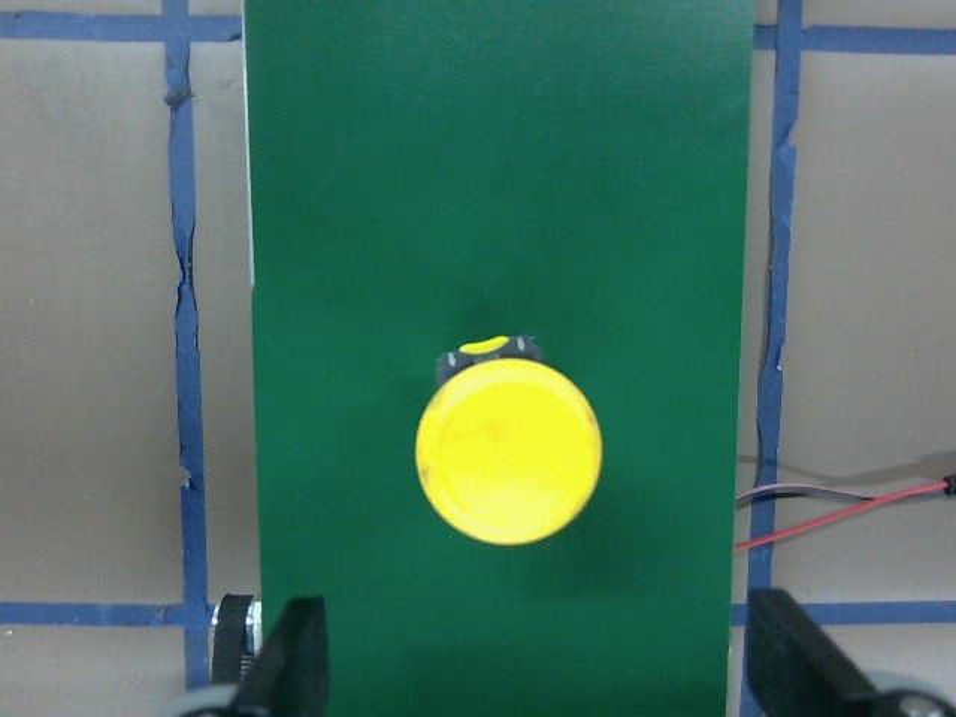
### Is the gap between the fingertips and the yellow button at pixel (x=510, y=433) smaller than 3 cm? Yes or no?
no

